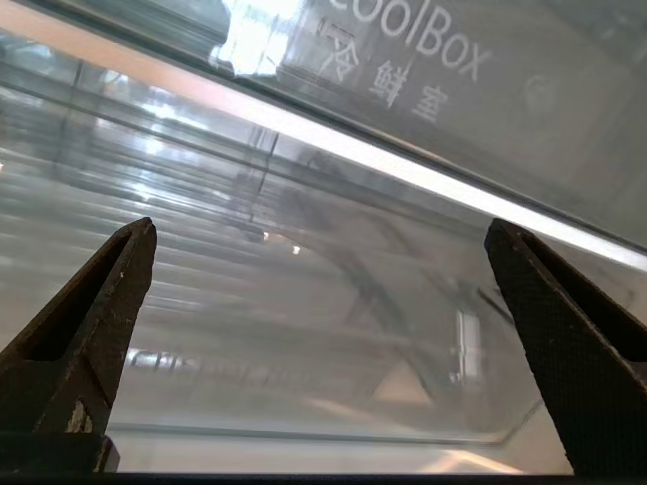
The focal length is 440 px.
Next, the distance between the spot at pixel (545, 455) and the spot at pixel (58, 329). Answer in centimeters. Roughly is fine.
33 centimeters
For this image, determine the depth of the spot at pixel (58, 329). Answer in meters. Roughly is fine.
0.08 meters
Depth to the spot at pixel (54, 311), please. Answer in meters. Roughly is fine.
0.08 meters
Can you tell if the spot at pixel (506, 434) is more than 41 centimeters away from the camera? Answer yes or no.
no
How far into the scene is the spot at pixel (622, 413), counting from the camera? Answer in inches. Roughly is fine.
3 inches
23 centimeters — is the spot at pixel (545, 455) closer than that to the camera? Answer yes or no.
no
